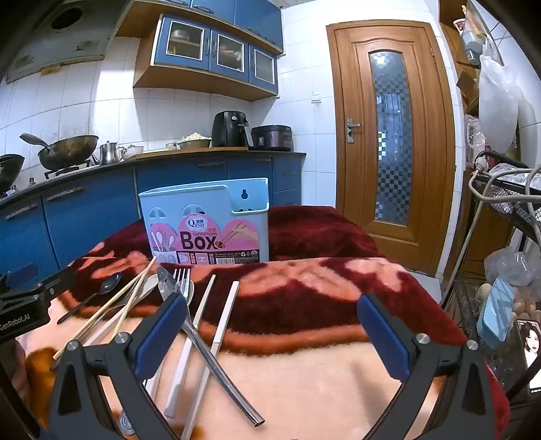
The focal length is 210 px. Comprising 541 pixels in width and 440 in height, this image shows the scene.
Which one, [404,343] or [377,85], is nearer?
[404,343]

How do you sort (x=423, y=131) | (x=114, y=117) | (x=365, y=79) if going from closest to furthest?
1. (x=114, y=117)
2. (x=423, y=131)
3. (x=365, y=79)

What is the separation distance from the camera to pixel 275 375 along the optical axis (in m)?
0.117

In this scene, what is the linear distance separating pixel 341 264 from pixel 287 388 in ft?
0.579

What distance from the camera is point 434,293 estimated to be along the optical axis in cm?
100.6

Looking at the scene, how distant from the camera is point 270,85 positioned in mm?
1349

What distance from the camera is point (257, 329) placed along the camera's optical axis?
162mm

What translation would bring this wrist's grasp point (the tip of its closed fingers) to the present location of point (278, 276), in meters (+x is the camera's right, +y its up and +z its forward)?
(0.008, -0.013, 0.114)

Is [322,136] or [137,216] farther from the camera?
[322,136]

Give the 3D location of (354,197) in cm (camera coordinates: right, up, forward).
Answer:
(60.8, 27.4, 140.5)

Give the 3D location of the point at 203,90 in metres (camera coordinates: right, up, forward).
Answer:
(-0.493, 1.054, 1.189)

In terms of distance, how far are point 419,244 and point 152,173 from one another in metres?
1.616

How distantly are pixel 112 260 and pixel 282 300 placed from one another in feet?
0.956

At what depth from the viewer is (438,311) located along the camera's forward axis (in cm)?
15.0

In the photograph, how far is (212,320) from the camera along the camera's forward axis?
0.173 meters

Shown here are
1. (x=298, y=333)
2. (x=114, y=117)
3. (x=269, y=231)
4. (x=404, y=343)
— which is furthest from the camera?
(x=114, y=117)

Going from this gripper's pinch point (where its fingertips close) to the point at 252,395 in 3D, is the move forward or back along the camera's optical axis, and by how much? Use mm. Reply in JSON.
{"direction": "back", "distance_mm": 27}

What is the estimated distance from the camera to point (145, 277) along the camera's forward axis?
225mm

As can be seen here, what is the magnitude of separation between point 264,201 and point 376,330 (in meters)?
0.253

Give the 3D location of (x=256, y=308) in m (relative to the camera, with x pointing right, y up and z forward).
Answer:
(-0.014, -0.070, 0.188)

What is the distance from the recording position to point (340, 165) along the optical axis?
1.389 m

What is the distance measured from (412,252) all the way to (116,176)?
1.736 m

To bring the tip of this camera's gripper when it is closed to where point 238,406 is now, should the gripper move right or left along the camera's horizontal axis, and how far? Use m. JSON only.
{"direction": "left", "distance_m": 0.020}

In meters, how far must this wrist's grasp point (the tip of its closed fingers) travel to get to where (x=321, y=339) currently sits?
0.064

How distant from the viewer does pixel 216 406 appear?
9.3 cm

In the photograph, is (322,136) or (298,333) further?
(322,136)

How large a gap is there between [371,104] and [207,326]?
1.547 m
